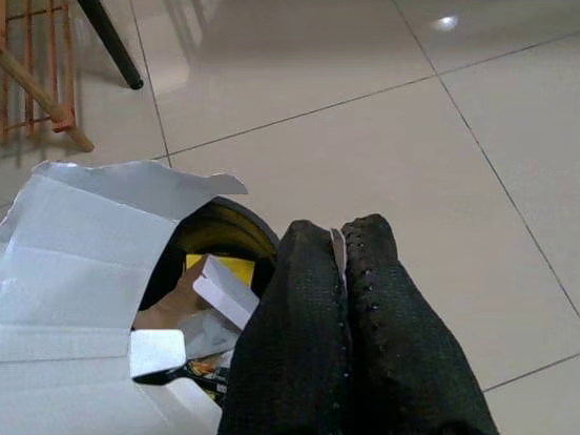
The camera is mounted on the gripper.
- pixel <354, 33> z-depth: 86.5 cm.
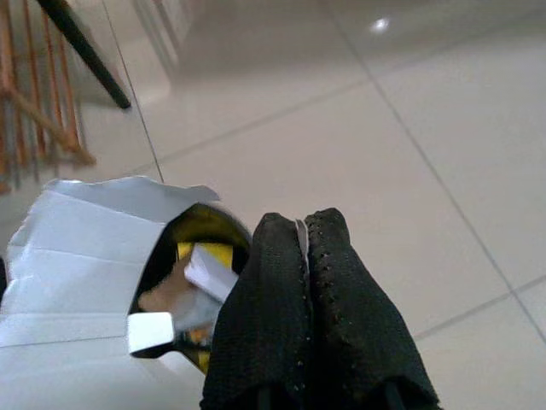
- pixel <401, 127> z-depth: 77.6 cm.
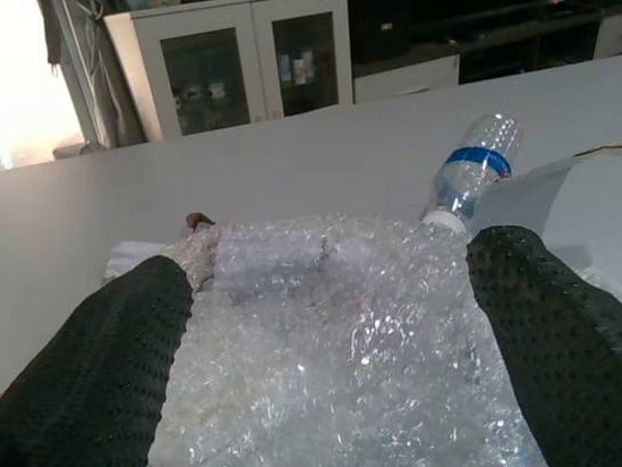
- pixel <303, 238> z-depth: 21.3 cm.
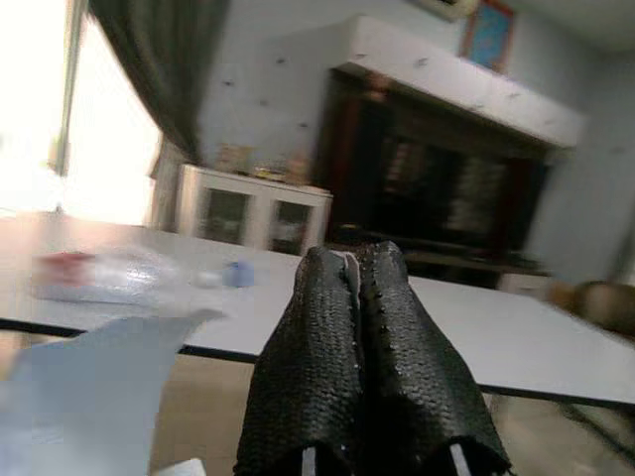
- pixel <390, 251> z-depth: 9.2 cm.
